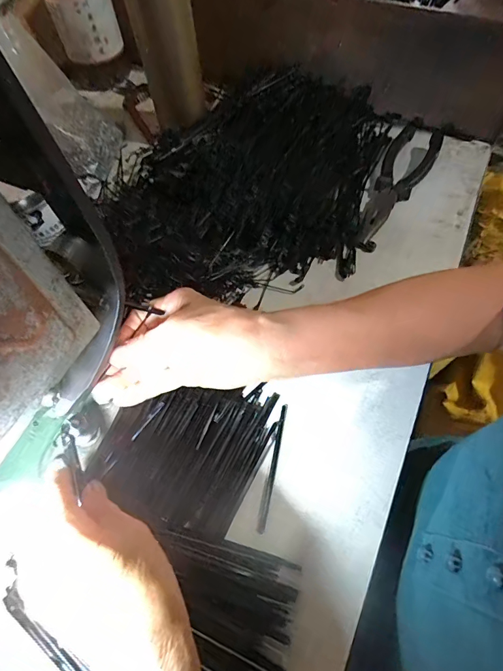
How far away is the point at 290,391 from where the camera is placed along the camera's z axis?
0.35 meters

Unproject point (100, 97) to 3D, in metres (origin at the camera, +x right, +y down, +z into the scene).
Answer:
(-0.211, -0.334, 0.564)

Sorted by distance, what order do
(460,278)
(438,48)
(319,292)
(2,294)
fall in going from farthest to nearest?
(438,48), (319,292), (460,278), (2,294)

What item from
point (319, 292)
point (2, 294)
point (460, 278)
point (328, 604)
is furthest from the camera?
point (319, 292)

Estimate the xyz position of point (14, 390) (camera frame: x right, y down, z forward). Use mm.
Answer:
(-102, 23, 173)

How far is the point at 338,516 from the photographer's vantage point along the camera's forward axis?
0.30m

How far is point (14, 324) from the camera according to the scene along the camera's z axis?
6.32 inches

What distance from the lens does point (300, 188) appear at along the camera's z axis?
0.44 m

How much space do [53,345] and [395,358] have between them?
0.762 ft

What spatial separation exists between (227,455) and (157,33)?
0.42m

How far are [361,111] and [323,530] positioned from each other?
472 mm

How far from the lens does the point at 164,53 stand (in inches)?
16.87

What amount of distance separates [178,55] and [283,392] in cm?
37.6

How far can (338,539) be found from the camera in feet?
0.97

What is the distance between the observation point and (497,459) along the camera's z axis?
0.774 ft

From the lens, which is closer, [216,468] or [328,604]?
[328,604]

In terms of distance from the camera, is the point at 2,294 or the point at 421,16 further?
the point at 421,16

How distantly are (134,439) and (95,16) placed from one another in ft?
1.72

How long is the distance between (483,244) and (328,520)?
417 millimetres

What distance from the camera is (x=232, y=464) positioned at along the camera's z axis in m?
0.32

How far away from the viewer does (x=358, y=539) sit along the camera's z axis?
0.29m

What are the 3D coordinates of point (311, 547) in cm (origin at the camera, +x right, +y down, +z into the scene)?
(4.4, 15.4, 29.2)

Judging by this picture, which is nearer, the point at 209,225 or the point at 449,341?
the point at 449,341
